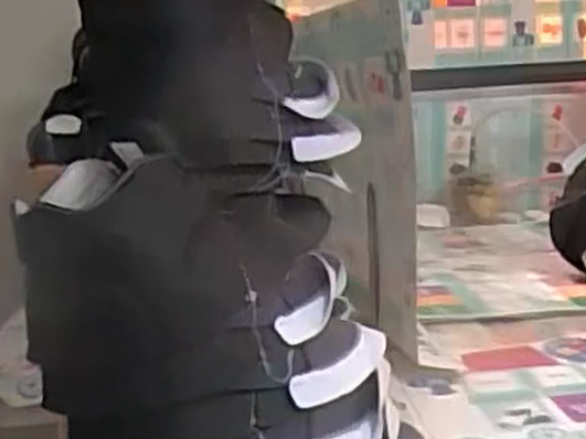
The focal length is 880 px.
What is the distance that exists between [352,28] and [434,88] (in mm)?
1362

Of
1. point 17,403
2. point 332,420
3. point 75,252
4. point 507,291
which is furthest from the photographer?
point 507,291

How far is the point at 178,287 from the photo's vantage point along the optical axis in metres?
0.64

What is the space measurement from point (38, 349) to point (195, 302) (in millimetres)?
115

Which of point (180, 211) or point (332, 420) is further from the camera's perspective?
point (332, 420)

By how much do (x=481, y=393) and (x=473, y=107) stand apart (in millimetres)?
1450

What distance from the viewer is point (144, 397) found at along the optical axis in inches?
25.10

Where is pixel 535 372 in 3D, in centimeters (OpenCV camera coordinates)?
(32.7, 20.6, 115.9)

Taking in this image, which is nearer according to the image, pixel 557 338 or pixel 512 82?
pixel 557 338

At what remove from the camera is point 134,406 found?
63.8 centimetres

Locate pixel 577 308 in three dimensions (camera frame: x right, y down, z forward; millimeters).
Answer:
(491, 153, 1483)

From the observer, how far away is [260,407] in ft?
2.19

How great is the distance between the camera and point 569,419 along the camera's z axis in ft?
3.21

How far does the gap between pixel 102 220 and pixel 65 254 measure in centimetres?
3.4

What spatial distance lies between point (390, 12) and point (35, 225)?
1.869ft

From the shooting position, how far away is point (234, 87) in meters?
0.85

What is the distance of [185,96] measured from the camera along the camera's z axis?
0.82 m

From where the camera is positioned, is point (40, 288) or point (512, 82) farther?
point (512, 82)

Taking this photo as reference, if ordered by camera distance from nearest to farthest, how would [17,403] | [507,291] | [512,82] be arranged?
[17,403] → [507,291] → [512,82]

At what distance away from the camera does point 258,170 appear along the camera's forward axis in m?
0.87

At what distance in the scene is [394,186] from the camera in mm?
1220

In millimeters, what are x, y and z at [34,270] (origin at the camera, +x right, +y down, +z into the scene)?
(-176, 36, 622)

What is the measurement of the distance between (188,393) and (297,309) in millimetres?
116
